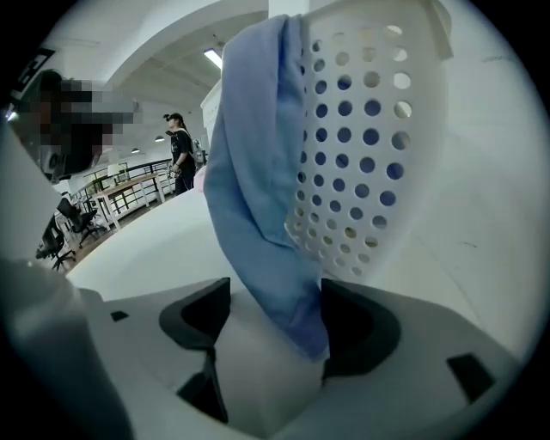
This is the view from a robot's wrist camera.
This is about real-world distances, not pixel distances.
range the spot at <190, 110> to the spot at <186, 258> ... 5.98 m
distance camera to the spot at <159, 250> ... 0.17 m
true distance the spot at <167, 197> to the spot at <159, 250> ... 3.93 m
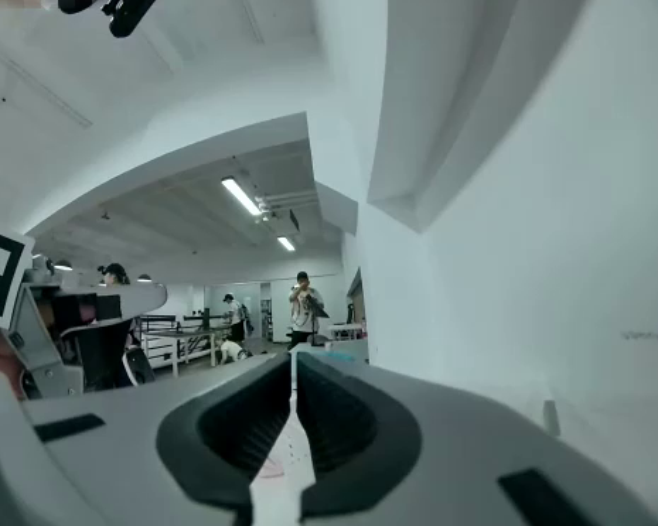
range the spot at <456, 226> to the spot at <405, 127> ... 0.25 m
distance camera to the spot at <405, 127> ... 0.42 m
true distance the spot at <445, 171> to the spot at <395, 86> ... 0.24 m
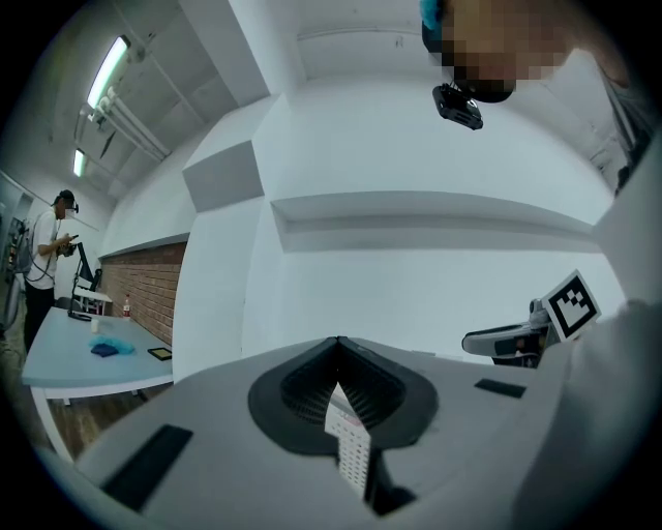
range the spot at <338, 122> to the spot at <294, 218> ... 0.54 m
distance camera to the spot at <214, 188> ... 0.50 m
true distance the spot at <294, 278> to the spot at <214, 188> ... 0.49 m
